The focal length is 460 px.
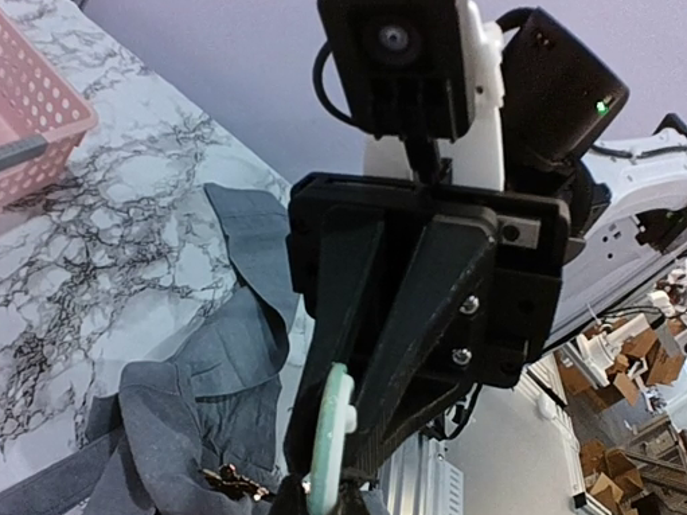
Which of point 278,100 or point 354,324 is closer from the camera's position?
point 354,324

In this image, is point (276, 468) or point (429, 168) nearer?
point (429, 168)

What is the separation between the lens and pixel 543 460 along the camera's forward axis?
2.342 ft

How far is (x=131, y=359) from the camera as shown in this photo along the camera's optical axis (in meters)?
0.309

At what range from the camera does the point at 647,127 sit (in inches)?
22.34

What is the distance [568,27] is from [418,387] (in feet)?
1.969

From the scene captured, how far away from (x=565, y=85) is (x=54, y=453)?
0.339m

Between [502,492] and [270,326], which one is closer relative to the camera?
[270,326]

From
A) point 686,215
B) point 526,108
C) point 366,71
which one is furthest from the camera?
point 686,215

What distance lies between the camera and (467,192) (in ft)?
0.478

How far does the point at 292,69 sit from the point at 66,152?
15.27 inches

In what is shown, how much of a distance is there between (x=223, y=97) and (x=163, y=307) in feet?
1.370

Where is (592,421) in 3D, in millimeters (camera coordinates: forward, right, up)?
(3504, 2226, -1444)

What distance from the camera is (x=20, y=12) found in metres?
0.437

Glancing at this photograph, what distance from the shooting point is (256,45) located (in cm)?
61.5

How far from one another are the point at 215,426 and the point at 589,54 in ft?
1.091

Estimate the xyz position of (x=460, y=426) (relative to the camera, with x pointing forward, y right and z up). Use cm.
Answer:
(50.5, 13.9, -19.9)

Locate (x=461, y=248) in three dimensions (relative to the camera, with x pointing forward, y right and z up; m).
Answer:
(0.122, 0.032, 0.003)

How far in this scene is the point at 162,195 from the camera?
44.3 centimetres

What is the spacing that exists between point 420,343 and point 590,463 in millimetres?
3246

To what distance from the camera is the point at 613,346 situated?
4.071ft

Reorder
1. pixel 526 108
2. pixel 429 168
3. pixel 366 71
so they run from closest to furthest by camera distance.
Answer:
pixel 366 71 < pixel 429 168 < pixel 526 108

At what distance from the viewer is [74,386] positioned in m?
0.264
